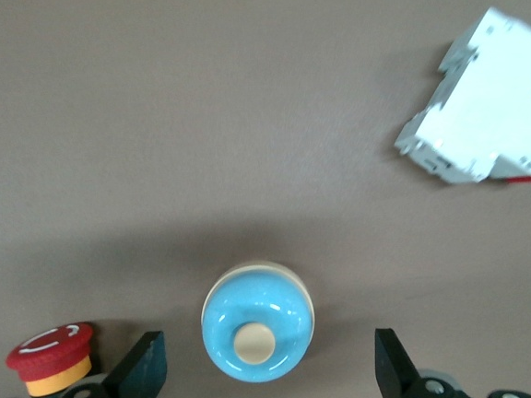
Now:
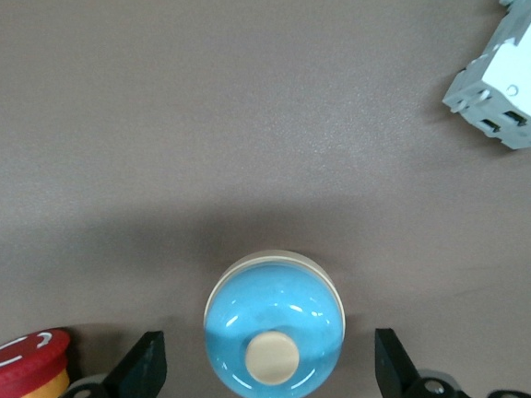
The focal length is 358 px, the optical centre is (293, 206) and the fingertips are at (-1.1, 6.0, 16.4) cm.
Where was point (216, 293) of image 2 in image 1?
[212, 294]
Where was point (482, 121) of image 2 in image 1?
[424, 161]
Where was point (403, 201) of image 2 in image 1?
[363, 223]
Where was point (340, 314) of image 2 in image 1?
[310, 312]
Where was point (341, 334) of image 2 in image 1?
[311, 328]
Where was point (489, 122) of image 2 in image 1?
[430, 162]
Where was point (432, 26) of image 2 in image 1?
[387, 85]
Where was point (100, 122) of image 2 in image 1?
[121, 155]
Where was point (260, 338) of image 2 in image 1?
[245, 329]
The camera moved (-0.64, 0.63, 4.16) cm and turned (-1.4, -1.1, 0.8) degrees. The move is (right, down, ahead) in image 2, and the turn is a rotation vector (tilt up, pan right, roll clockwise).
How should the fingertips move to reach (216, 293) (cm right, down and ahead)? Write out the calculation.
Same point in image 1: (212, 294)
Lens distortion: small
Corrected for the turn = (212, 294) rotated by (1.4, 1.1, -0.8) degrees = (221, 285)
Disparity in y = 285 - 293 = -8 px, too small to triangulate
Depth ≈ 15.2 cm
Right of the camera = (x - centre x) * depth / focal length = (216 - 293) * 15.2 / 358 = -3.3 cm
Down from the camera = (y - centre y) * depth / focal length = (293 - 206) * 15.2 / 358 = 3.7 cm
Offset = (right, down, depth) - fingertips = (-3.3, 3.7, 15.2) - (-1.1, 6.0, 16.4) = (-2.2, -2.3, -1.2) cm
Would closing now pinch that exact spot? no
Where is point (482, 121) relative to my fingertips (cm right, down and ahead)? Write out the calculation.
Same point in image 1: (424, 161)
Lens distortion: small
Corrected for the turn = (424, 161) rotated by (1.4, 1.1, -0.8) degrees = (432, 150)
Disparity in x = 432 - 482 = -50 px
Pixels from centre = 432 - 293 = 139 px
Depth = (focal length * move right - pixels from centre * move ahead) / disparity = (358 * (-0.64) - 139 * 4.16) / (-50) = (-229.12 - 578.24) / (-50) = -807.36 / (-50) = 16.1 cm
Right of the camera = (x - centre x) * depth / focal length = (482 - 293) * 16.1 / 358 = 8.5 cm
Down from the camera = (y - centre y) * depth / focal length = (121 - 206) * 16.1 / 358 = -3.8 cm
Offset = (right, down, depth) - fingertips = (8.5, -3.8, 16.1) - (-1.1, 6.0, 16.4) = (9.6, -9.8, -0.3) cm
Would closing now pinch that exact spot? no
